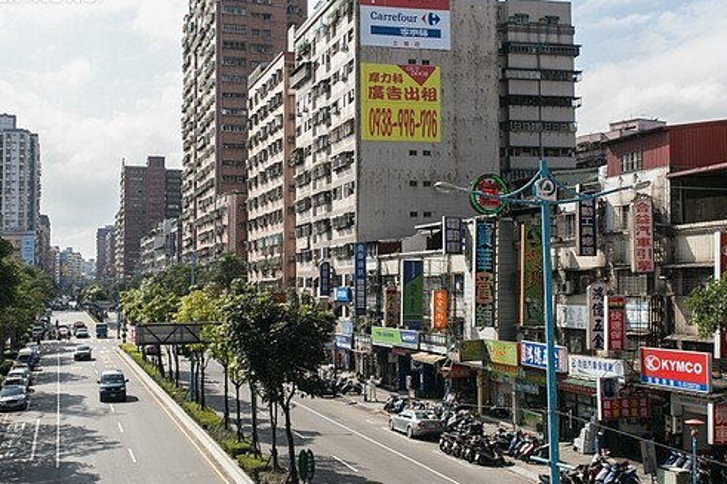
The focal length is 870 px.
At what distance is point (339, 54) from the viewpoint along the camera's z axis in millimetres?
76879

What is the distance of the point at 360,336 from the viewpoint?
68.7 m

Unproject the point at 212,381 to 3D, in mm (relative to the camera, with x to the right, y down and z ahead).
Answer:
(-12397, 11421, 70825)

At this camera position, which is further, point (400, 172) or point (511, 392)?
point (400, 172)

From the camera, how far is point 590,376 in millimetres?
37309

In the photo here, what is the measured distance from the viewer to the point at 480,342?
4707 cm

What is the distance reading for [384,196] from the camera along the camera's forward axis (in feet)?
240

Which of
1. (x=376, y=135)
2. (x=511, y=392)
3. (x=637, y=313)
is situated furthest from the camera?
(x=376, y=135)

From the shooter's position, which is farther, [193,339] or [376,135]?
[376,135]

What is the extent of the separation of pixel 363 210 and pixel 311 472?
155ft

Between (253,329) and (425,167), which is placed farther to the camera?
(425,167)

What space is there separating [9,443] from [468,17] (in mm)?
51211

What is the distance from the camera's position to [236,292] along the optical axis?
3137 centimetres

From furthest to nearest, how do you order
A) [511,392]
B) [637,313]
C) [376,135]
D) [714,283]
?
[376,135] > [511,392] > [637,313] > [714,283]

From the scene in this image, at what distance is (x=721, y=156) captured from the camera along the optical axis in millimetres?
36697

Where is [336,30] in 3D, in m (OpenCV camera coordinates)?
(-2.41, -19.09, 77.79)

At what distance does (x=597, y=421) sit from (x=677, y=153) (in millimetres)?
12212

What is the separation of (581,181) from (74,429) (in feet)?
116

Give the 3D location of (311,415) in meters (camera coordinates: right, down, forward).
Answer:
(-3.07, 10.26, 51.29)

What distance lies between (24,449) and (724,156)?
111ft

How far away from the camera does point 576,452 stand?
128ft

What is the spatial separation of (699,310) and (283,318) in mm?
13294

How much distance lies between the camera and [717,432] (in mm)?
29888
